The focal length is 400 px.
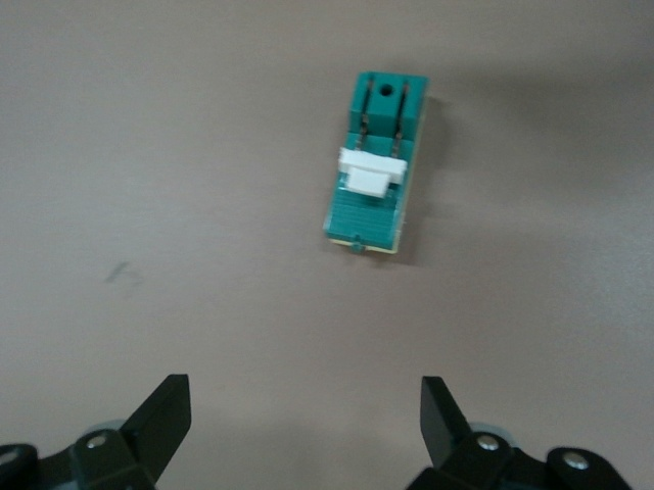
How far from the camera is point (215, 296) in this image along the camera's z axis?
0.279m

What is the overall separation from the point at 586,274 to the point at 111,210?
33.9 cm

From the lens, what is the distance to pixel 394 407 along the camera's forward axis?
24.2 centimetres

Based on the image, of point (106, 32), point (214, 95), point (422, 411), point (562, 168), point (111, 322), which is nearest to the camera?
point (422, 411)

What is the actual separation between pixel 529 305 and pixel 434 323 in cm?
5.8

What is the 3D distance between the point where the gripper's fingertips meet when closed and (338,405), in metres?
0.093

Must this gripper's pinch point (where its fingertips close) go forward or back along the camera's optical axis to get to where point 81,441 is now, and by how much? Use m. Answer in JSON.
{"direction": "back", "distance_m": 0.059}

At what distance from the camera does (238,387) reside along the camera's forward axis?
0.859ft

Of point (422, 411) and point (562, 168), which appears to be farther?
point (562, 168)

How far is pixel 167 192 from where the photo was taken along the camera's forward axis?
1.000ft

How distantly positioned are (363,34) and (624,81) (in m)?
0.185

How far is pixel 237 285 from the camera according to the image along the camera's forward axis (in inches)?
10.93

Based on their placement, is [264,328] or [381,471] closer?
[381,471]

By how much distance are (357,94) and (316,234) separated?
95mm

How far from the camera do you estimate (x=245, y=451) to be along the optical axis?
0.826ft

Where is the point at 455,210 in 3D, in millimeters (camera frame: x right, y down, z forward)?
(83, -26, 262)

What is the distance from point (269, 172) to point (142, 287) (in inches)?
4.98

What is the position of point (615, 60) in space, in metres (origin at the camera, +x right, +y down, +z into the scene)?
(0.194, -0.128, 0.267)

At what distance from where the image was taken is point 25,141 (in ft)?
1.123

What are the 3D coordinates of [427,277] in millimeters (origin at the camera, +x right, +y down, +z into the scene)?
(63, 18, 256)

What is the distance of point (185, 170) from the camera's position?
0.306 meters

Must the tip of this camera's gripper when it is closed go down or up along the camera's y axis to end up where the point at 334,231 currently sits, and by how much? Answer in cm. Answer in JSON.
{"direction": "up", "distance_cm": 7.3}

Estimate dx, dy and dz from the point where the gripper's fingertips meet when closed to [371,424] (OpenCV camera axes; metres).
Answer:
(0.036, 0.045, 0.078)

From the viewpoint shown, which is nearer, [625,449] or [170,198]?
[625,449]

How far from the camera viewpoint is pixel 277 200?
0.942ft

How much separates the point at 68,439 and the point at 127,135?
233mm

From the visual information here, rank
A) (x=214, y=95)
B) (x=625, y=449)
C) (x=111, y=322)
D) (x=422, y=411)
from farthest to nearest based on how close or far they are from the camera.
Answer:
(x=214, y=95)
(x=111, y=322)
(x=625, y=449)
(x=422, y=411)
